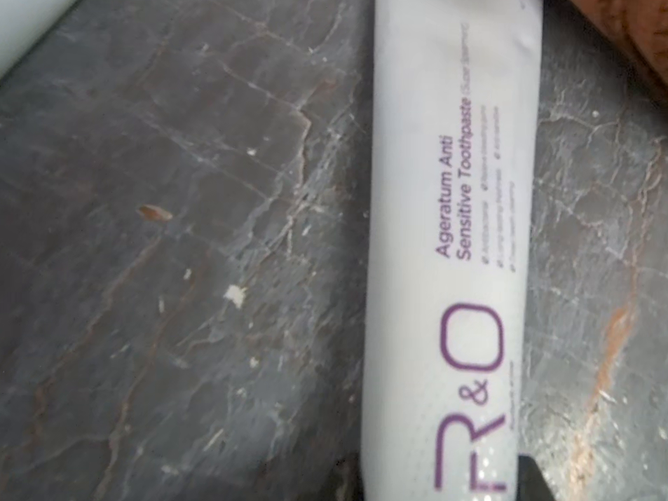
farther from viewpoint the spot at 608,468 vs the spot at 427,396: The spot at 608,468.
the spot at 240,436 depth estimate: 105 mm.
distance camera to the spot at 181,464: 104 mm.
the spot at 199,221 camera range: 115 mm.
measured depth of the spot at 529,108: 111 mm.
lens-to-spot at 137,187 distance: 117 mm.
